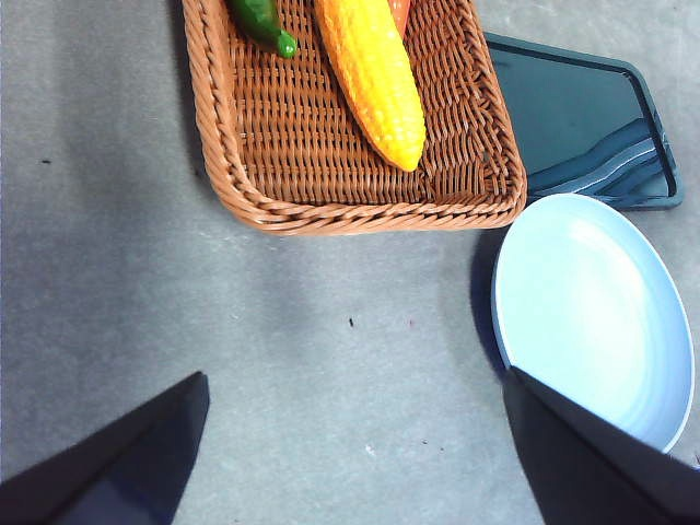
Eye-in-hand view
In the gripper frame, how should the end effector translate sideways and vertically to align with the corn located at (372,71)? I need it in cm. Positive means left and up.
[-0.8, 7.4]

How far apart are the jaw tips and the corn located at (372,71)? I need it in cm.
23.5

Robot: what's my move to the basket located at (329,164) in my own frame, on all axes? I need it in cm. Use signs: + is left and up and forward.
[1.9, 1.8, 21.8]

